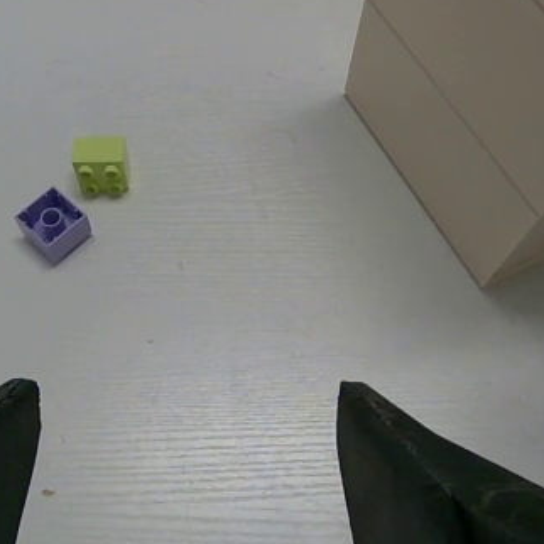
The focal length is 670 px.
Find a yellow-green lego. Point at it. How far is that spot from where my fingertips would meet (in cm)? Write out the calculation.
Where the fingertips would meet: pixel (184, 395), depth ≈ 14.9 cm
Yellow-green lego: pixel (98, 157), depth ≈ 40.8 cm
Ahead = object depth - fingertip depth = 40.8 - 14.9 = 25.9 cm
Right of the fingertips ≈ -6.2 cm
Down from the fingertips ≈ -11.7 cm
Distance = sqrt(ahead^2 + right^2 + down^2) = sqrt(25.9^2 + (-6.2)^2 + (-11.7)^2) = 29.1 cm
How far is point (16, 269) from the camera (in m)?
0.411
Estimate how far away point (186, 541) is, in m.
0.345
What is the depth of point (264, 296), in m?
0.401
